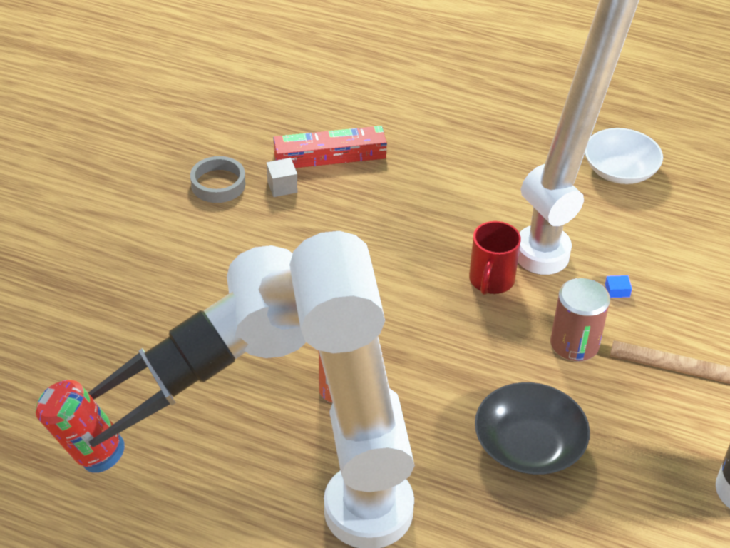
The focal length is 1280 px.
Prompt: Tell me if the point at (202, 167) is farther away than the bowl at pixel (532, 428).
A: Yes
B: No
Response: A

Prompt: If you measured straight from the point at (202, 167) to the bowl at pixel (532, 428) with a ruler, what would you get?
A: 0.75 metres
B: 2.86 metres
C: 1.46 metres
Response: A

Prompt: which one closer to camera, the can at pixel (579, 319) or the point at (218, 79)?
A: the can at pixel (579, 319)
B: the point at (218, 79)
Response: A

Prompt: From the camera, how far is the block at pixel (618, 286)?
A: 1.99 metres
B: 2.79 metres
Response: A

Prompt: whether the point at (661, 58) is farther from the viewer than the point at (151, 417)
A: Yes
B: No
Response: A

Prompt: Which one is more in the foreground, the point at (368, 423) or the point at (629, 138)?
A: the point at (629, 138)
B: the point at (368, 423)
Response: B

Prompt: If I'm looking through this camera, how far away is the point at (165, 378)?
A: 0.74 metres
B: 1.47 metres
C: 2.95 metres
Response: B

